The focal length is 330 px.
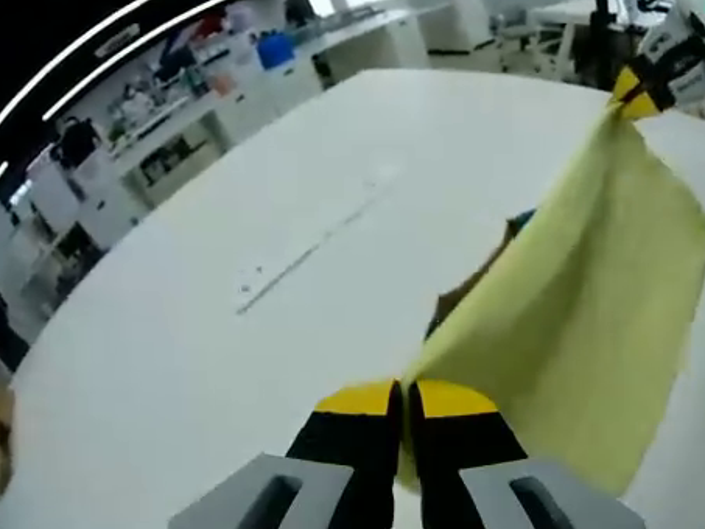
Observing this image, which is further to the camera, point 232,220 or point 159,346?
point 232,220

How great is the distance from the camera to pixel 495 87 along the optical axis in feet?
1.908

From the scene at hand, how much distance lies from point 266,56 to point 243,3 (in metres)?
4.123

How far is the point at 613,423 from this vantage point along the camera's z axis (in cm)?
15.1

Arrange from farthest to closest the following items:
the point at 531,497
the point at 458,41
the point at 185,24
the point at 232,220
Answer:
the point at 185,24 → the point at 458,41 → the point at 232,220 → the point at 531,497

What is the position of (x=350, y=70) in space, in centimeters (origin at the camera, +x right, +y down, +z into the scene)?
(-7.6, -197.8, 299.3)

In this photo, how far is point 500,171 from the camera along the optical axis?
1.277 ft

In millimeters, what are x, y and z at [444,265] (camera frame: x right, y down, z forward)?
(92, 1, 324)

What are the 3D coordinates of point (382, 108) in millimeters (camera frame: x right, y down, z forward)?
(58, -347, 677)

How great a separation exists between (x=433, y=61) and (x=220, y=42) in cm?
383.8

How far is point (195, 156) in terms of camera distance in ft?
13.440

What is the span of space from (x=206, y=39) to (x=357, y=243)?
6.201 metres

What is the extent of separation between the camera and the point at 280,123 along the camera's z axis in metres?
0.858

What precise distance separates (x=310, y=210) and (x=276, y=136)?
41.4 centimetres

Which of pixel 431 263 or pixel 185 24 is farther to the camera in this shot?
pixel 185 24

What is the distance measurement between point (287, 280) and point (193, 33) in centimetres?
624.2

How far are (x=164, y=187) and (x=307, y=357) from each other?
4385 mm

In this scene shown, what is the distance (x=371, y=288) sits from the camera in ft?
1.114

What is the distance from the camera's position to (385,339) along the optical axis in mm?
292

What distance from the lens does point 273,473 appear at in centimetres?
6.1

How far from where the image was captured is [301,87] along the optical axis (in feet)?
6.923

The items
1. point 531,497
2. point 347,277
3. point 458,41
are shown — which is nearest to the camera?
point 531,497

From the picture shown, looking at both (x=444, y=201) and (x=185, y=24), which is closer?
(x=444, y=201)
